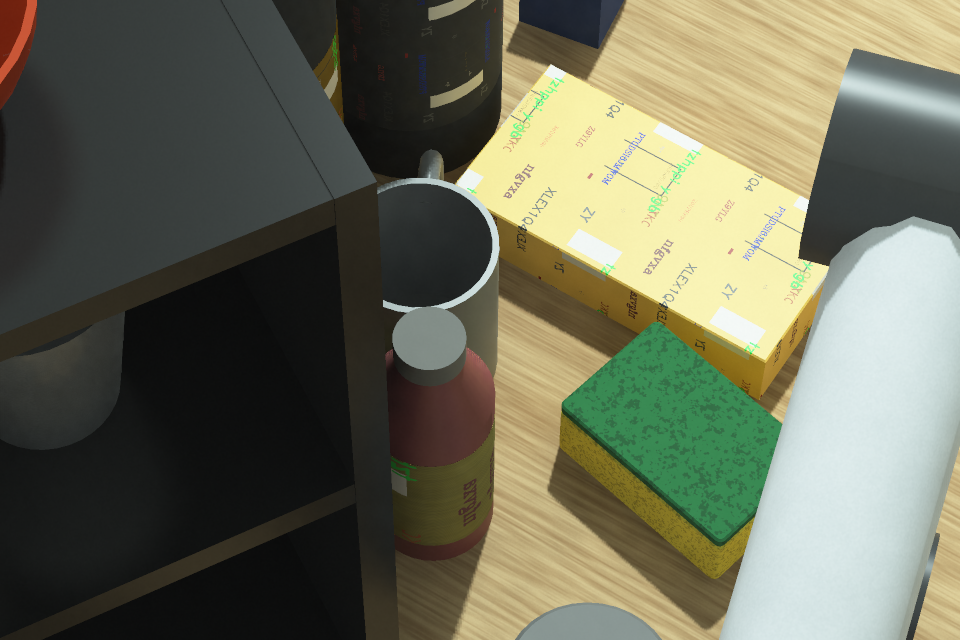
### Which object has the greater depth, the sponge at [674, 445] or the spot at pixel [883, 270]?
sponge at [674, 445]

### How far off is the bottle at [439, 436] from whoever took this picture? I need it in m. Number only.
1.16

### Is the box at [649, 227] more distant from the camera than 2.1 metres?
no

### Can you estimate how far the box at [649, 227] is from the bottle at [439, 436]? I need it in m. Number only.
0.19

